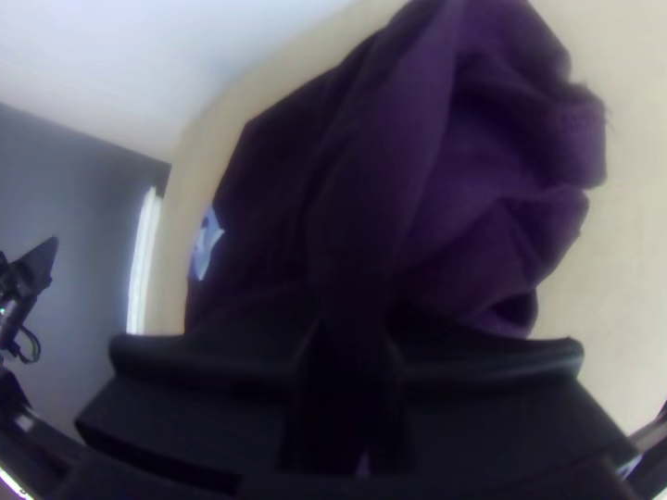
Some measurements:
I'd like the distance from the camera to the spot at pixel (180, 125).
about 942 mm
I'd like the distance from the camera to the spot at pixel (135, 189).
about 1342 mm
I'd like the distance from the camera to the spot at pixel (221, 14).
about 429 mm
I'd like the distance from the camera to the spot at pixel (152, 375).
about 42 mm
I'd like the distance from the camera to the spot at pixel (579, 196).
about 108 mm
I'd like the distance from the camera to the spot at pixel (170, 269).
about 523 mm
